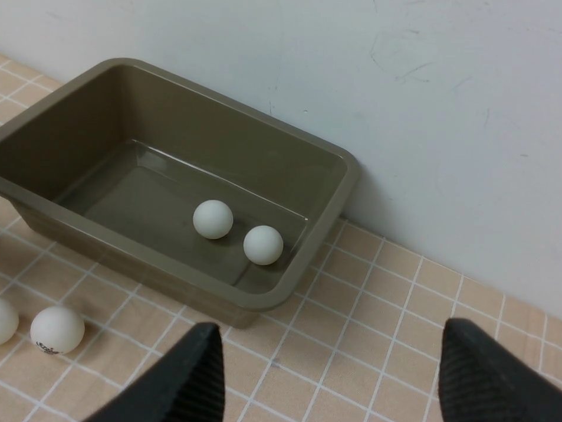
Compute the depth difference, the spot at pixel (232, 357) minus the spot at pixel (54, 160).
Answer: about -8.6 cm
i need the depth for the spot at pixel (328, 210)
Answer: about 50.0 cm
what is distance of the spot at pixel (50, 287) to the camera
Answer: about 50.5 cm
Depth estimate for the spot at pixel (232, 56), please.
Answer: about 57.3 cm
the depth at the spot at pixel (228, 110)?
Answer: about 58.5 cm
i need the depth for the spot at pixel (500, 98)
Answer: about 46.0 cm
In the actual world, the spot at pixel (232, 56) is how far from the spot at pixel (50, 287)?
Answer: about 29.0 cm
